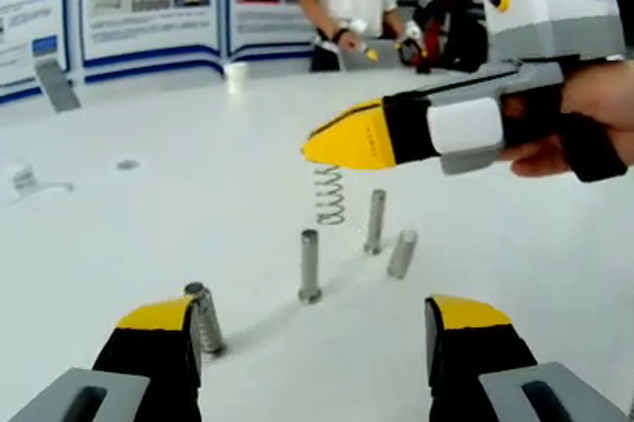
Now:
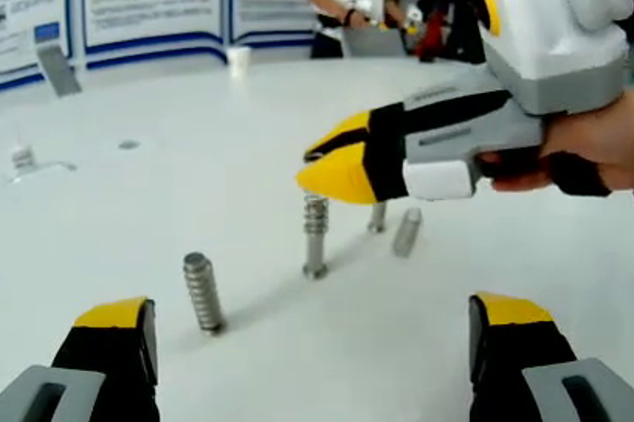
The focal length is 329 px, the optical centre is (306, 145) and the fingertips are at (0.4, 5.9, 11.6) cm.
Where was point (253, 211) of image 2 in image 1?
[250, 235]
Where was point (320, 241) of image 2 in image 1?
[314, 266]
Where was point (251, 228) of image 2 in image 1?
[249, 253]
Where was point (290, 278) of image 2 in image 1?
[287, 304]
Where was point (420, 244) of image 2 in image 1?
[415, 266]
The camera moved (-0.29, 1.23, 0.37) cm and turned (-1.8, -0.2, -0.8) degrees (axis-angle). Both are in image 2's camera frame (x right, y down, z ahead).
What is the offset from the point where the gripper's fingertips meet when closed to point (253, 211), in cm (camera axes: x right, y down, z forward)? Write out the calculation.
Match in image 1: (250, 235)
Lens distortion: too large to triangulate
Depth: about 29.6 cm
Right of the camera: about -4.9 cm
Down from the camera: about 6.1 cm
Offset = (right, down, depth) - fingertips = (-4.9, 6.1, 29.6) - (0.4, 5.9, 11.6) = (-5.3, 0.2, 18.0) cm
Between the fingers? no
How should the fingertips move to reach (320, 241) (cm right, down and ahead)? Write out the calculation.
Match in image 1: (314, 266)
Lens distortion: too large to triangulate
Depth: about 20.7 cm
Right of the camera: about 0.9 cm
Down from the camera: about 6.2 cm
Offset = (right, down, depth) - fingertips = (0.9, 6.2, 20.7) - (0.4, 5.9, 11.6) = (0.5, 0.3, 9.1) cm
Between the fingers? no
